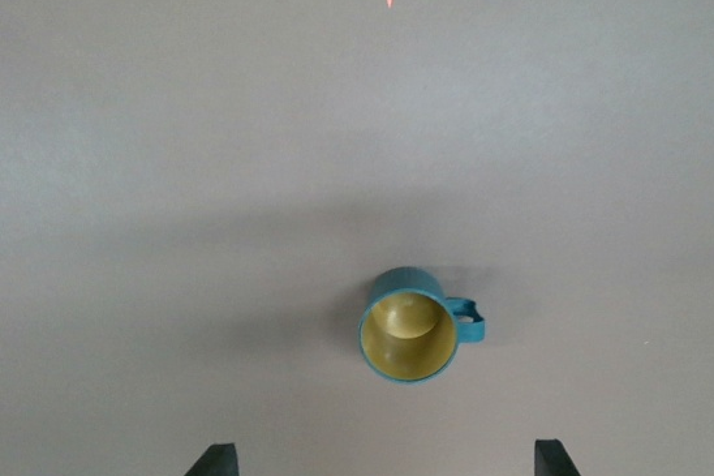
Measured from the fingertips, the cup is 0.33 m away.
